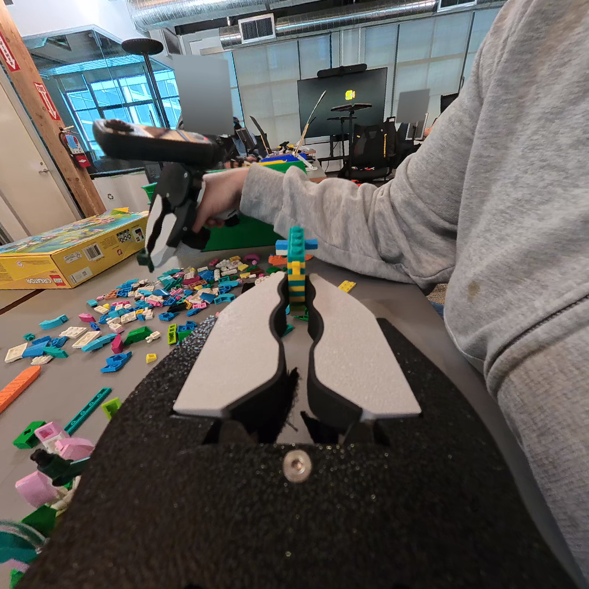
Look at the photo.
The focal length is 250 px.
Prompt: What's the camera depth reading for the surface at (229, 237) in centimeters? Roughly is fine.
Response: 47 centimetres

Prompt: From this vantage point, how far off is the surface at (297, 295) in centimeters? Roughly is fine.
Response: 12 centimetres

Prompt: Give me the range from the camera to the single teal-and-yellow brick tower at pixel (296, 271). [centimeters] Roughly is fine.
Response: 12 centimetres

